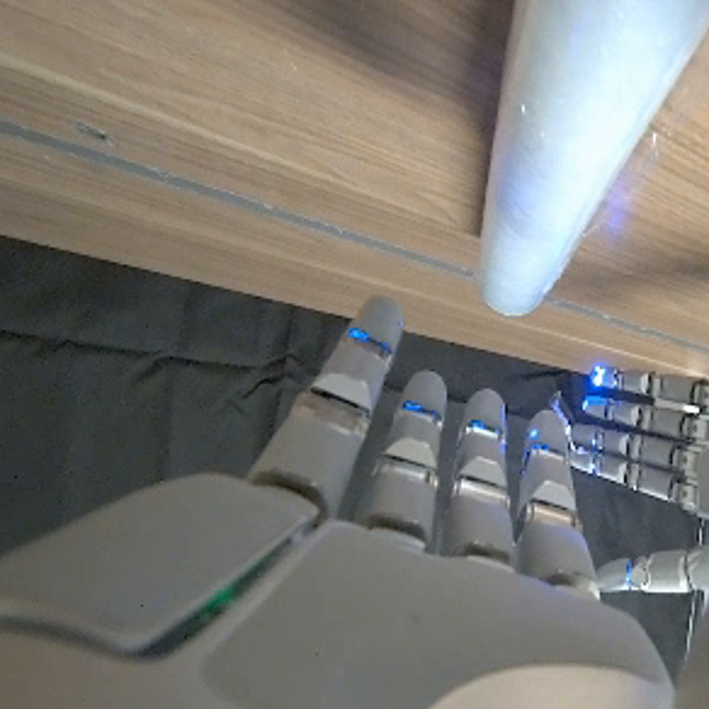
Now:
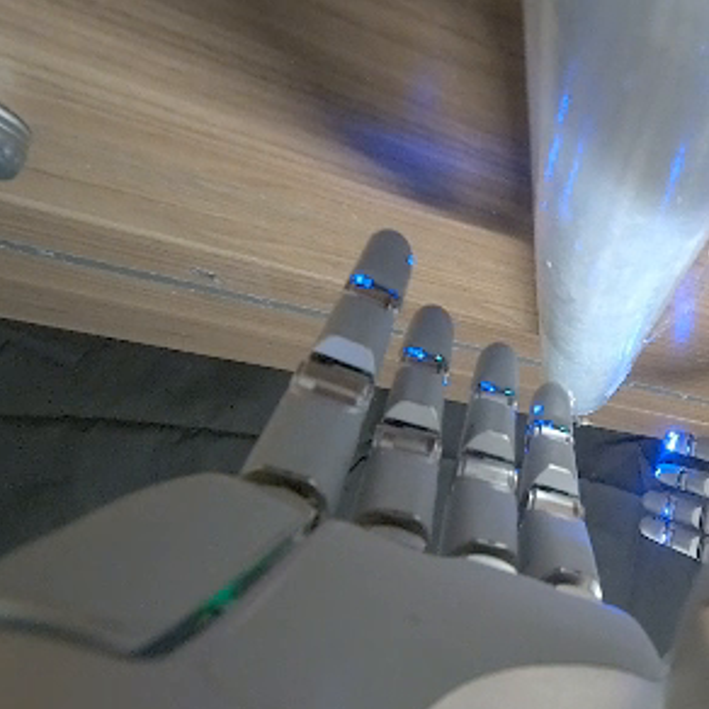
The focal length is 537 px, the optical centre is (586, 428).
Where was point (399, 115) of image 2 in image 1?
out of view
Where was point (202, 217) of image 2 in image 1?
[106, 50]
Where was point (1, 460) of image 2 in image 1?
out of view
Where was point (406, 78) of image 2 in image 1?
out of view
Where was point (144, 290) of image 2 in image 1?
[5, 151]
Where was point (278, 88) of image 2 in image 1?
out of view
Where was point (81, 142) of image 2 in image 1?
out of view
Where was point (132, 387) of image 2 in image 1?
out of view
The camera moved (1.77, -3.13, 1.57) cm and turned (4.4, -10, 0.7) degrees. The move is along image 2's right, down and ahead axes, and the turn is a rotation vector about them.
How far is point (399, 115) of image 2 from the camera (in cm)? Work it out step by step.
In image 1: out of view, so can't triangulate
Estimated depth ≈ 15.2 cm
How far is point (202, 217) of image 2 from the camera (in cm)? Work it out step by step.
In image 1: (106, 50)
Lens distortion: small, but non-square pixels can throw off triangulation
Estimated depth ≈ 23.1 cm
